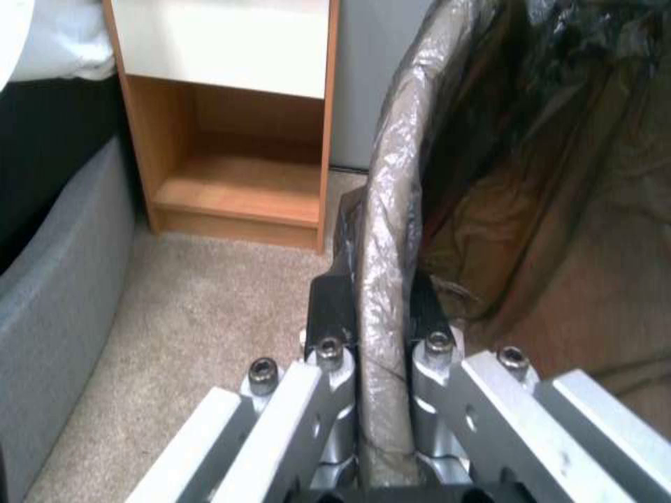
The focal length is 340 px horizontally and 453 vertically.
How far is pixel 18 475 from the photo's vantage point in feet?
1.351

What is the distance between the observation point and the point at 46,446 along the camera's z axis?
18.40 inches

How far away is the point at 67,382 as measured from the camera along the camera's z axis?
1.626 ft

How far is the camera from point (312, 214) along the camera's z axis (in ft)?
2.594

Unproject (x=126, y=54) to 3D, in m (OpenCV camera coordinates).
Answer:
(-0.371, -0.271, 0.601)

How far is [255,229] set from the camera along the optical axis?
31.41 inches

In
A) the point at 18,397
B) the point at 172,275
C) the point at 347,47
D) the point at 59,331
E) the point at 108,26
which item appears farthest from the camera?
the point at 347,47

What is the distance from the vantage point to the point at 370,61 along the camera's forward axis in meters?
0.878

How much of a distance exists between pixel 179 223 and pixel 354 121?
51.1cm

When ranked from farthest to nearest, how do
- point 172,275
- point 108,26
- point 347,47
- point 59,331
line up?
1. point 347,47
2. point 172,275
3. point 108,26
4. point 59,331

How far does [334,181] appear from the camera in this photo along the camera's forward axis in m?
1.013

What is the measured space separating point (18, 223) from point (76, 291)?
99mm

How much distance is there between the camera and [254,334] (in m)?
0.652

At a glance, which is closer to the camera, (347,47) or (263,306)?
(263,306)

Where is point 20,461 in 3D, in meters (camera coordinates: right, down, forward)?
(-0.387, 0.192, 0.415)

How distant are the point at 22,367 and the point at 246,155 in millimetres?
622

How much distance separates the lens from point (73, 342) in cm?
50.4

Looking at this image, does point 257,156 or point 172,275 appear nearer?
point 172,275

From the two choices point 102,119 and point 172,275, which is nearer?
point 102,119

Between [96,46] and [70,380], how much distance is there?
0.407 m

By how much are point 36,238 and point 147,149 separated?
0.307 meters

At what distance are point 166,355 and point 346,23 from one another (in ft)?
2.301

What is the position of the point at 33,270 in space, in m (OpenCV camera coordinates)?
(-0.379, 0.014, 0.422)
